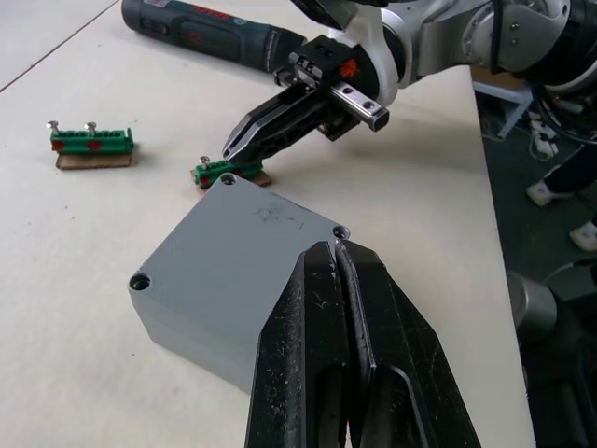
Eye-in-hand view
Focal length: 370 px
Operator: Tell me the distance between the camera and the spot at 389,286.
1. 7.2 cm
2. 2.2 cm
3. 3.9 cm
Robot: 1
Operator: What's farther from the viewpoint: the spot at 284,50 or the spot at 418,70?
1. the spot at 418,70
2. the spot at 284,50
Robot: 2
Operator: does the spot at 353,58 exceed 12 cm in distance from the camera
1. No
2. Yes
Robot: 2
Operator: Say the depth of the spot at 104,169.
1. 38.0 cm
2. 89.9 cm
3. 24.7 cm
4. 58.4 cm
Robot: 3
Operator: Work out how far the spot at 244,186 is from the camera's viewpoint.
1. 18.3 cm
2. 39.8 cm
3. 8.4 cm
Robot: 1
